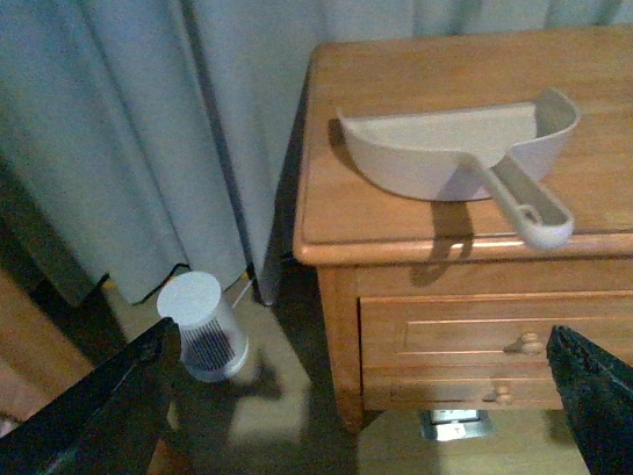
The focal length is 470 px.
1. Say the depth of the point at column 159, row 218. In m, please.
0.85m
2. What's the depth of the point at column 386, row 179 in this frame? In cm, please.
42cm
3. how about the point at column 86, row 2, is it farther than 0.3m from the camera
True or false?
True
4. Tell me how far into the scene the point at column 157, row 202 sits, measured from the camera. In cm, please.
82cm
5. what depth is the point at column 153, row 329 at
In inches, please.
4in
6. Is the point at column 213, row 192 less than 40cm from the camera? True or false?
False
